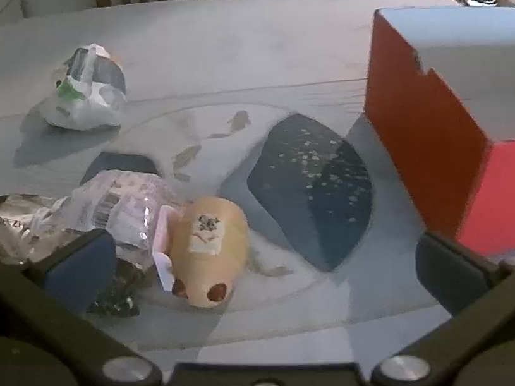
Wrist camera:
Not the pixel distance, the real one: how far is the cardboard box at (497, 172) from the tan capybara toy at (209, 246) (centimetres)? -> 17.8
The tan capybara toy — how wide is it in reality (centimetres)? -> 4.6
From where this photo was taken, how far away is the cardboard box at (497, 172) (centimetres)? -> 25.6
